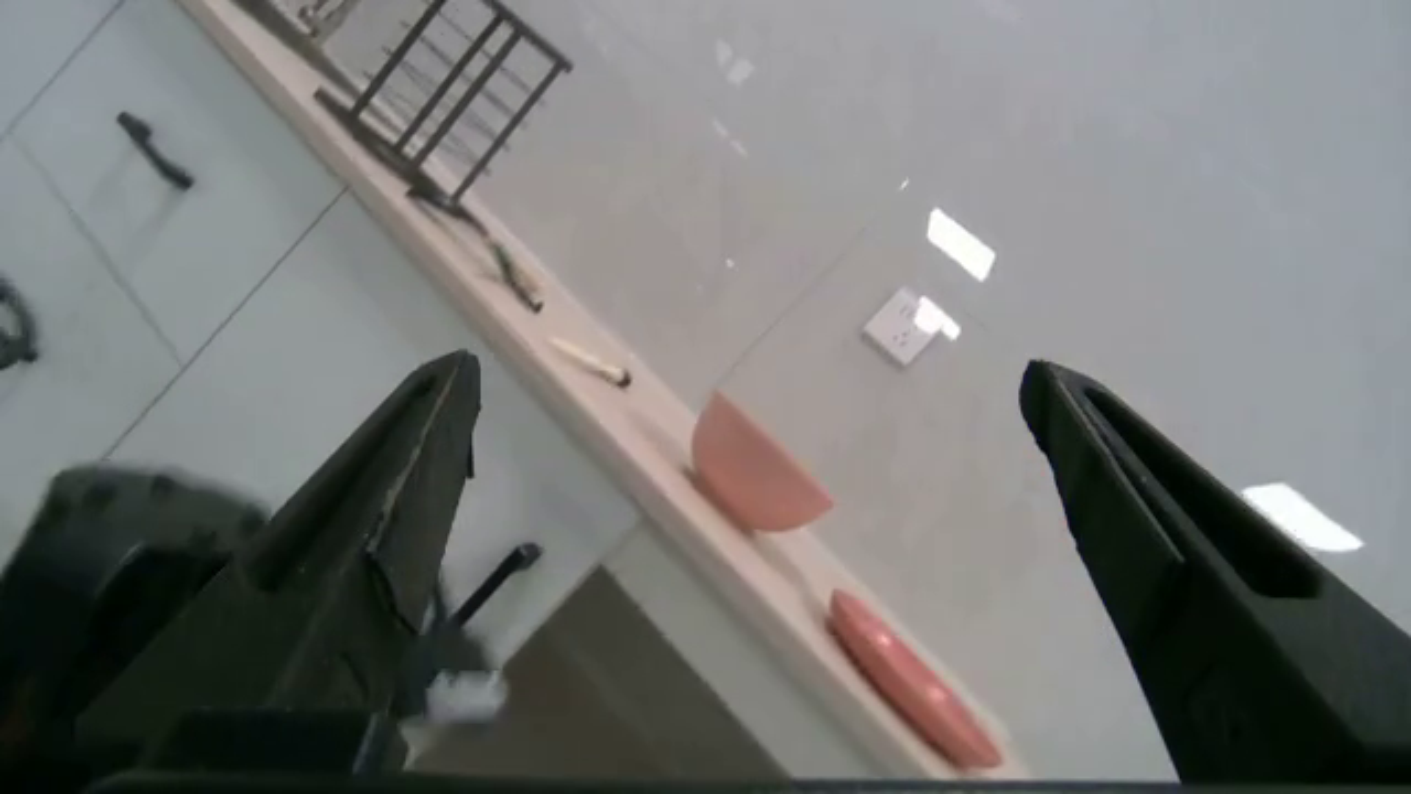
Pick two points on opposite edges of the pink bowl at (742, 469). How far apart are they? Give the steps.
True span: about 12.3 cm
Opposite edges: (697, 424), (800, 527)
Apparent span = sqrt((800 - 697)^2 + (527 - 424)^2) = 146 px
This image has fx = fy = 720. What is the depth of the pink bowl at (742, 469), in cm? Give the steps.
Distance from the camera = focal length * true span / apparent span = 720 * 12.3 / 146 = 60.7 cm
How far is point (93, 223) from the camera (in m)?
0.693
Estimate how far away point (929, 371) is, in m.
1.041
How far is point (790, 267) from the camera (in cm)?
111.4
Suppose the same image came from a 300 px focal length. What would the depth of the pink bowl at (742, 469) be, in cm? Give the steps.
Distance from the camera = focal length * true span / apparent span = 300 * 12.3 / 146 = 25.3 cm
